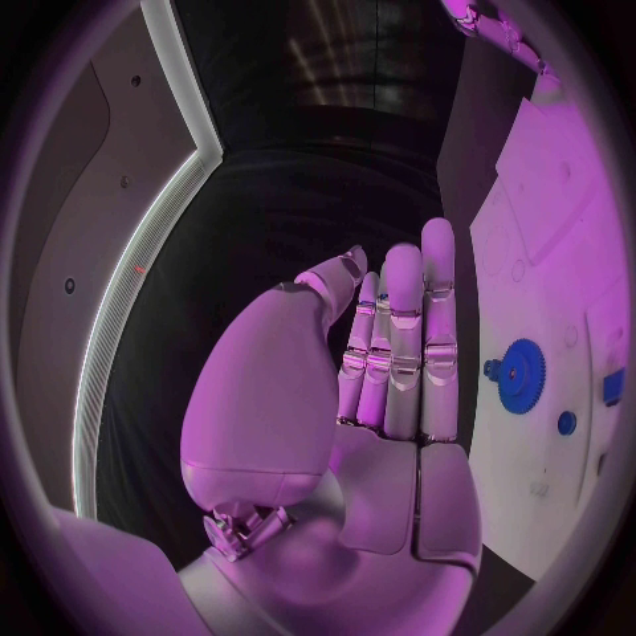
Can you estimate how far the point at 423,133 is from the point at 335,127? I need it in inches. Roughly 20.0 inches in a straight line.
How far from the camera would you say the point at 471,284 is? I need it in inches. Its depth is about 10.4 inches.
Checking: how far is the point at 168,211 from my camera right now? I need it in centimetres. 89.4 centimetres.
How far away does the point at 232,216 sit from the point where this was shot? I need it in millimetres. The depth is 881 millimetres.
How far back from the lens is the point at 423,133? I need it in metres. Looks like 0.691 metres.
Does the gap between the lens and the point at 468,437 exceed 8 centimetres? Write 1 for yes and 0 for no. 1
